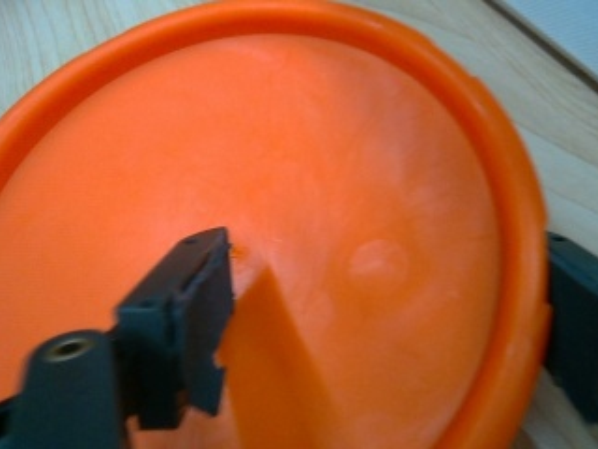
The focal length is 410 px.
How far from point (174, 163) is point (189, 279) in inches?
2.08

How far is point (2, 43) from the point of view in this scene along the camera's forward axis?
182mm

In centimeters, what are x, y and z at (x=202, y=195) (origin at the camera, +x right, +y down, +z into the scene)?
(-2.4, -0.7, 10.7)

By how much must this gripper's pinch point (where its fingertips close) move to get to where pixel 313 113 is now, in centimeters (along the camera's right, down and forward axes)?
(-1.4, -3.8, 0.2)

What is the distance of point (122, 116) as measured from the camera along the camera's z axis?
0.130 metres

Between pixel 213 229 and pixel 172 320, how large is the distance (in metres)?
0.032

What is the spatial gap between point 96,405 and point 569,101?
149mm

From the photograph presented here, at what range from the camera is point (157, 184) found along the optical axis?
0.112 m

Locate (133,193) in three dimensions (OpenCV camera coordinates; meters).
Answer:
(-0.044, -0.008, 0.112)

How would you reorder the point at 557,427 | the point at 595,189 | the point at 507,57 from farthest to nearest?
1. the point at 507,57
2. the point at 595,189
3. the point at 557,427

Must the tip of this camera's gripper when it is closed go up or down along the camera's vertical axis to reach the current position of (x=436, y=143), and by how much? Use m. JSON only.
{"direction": "up", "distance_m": 0.027}

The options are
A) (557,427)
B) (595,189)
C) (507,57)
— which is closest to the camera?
(557,427)

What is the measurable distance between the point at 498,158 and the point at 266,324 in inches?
2.48

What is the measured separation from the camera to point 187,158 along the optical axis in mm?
115

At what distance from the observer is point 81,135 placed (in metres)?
0.129

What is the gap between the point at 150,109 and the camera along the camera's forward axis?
129mm

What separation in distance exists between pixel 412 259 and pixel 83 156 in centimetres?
9.9

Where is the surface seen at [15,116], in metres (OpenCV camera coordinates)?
(-0.083, -0.032, 0.126)

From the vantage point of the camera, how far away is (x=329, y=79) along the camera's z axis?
11.8 centimetres

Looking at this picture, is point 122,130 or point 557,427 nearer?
point 557,427

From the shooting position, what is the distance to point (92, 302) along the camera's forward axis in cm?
9.8

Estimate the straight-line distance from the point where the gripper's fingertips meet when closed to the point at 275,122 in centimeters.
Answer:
4.3

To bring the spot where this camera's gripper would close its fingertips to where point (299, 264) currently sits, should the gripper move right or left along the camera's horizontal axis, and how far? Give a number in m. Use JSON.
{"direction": "left", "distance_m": 0.018}

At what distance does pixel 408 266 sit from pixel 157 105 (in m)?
0.092

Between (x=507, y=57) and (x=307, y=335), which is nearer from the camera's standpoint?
(x=307, y=335)

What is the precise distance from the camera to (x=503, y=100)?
13.0 centimetres

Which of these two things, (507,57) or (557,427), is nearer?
(557,427)
